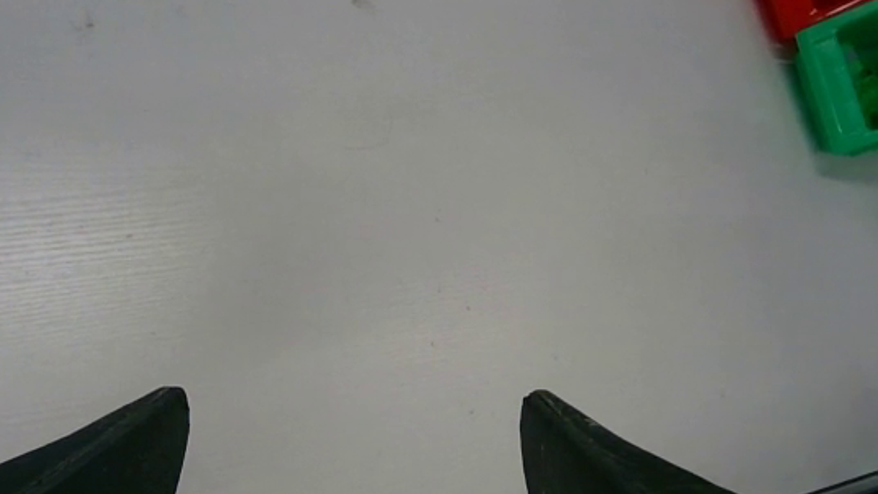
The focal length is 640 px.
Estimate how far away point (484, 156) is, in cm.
48.1
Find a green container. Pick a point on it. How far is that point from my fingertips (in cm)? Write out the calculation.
Where the fingertips would meet: at (349, 401), depth ≈ 14.9 cm
Green container: at (849, 56), depth ≈ 56.6 cm
Forward = object depth − fingertip depth = 56.6 − 14.9 = 41.7 cm
Right of the fingertips ≈ 43.2 cm
Down from the fingertips ≈ -26.1 cm
Straight-line distance = √(forward² + right² + down²) = √(41.7² + 43.2² + (-26.1)²) = 65.5 cm
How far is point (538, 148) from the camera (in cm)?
49.8
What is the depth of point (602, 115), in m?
0.524
